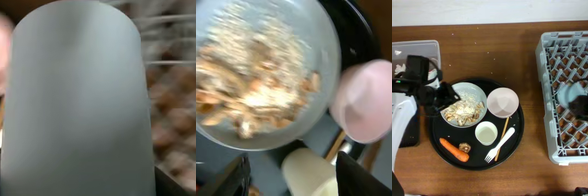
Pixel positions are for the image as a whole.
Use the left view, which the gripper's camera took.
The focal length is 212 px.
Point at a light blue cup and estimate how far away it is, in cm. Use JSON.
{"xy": [75, 100], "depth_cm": 7.3}
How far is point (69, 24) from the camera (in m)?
0.084
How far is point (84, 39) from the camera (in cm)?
8.0
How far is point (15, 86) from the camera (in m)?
0.086
